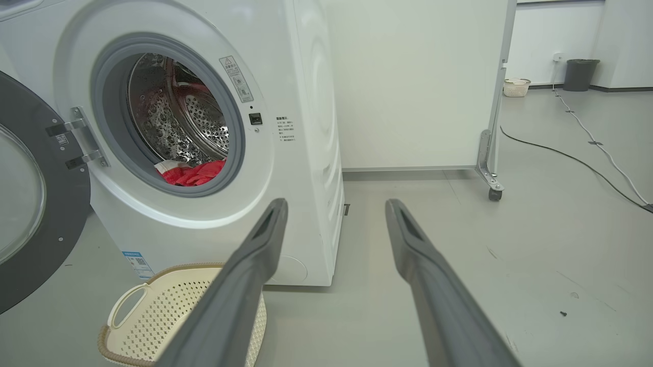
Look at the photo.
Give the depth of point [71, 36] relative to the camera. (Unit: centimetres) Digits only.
44.7
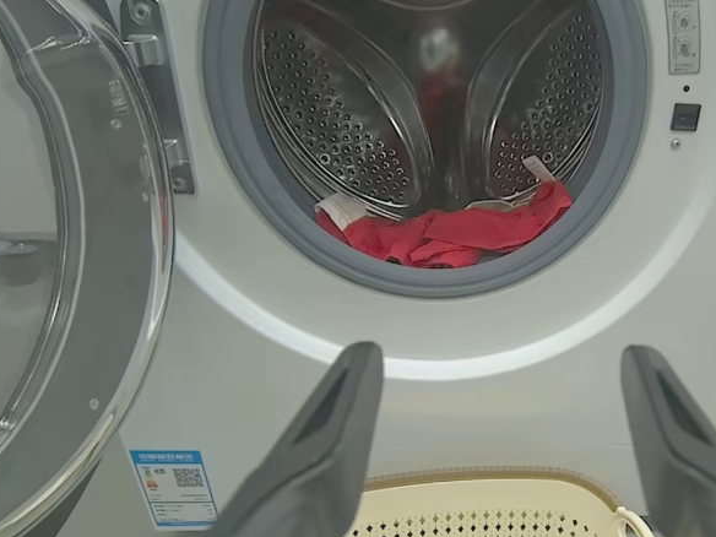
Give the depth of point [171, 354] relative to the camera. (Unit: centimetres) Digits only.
60.1
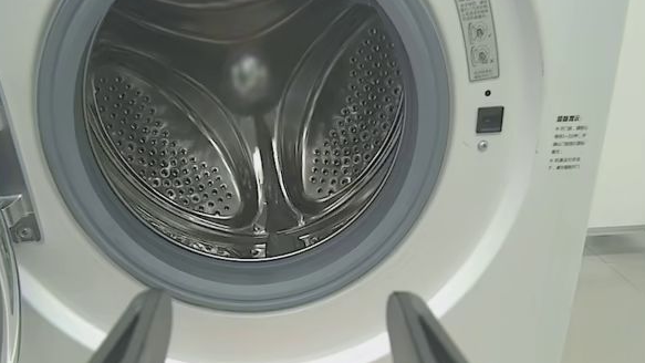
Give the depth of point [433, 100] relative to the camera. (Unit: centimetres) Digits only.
45.8
